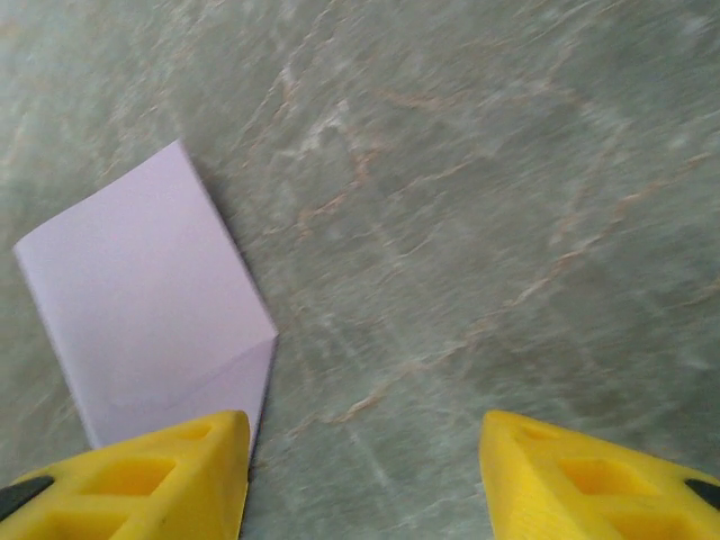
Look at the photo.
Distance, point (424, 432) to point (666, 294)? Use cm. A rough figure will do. 8 cm
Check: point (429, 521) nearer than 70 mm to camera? no
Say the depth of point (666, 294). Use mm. 105 mm
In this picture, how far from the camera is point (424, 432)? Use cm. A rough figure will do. 14 cm
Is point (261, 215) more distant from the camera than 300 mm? no
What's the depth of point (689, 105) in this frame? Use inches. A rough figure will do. 4 in
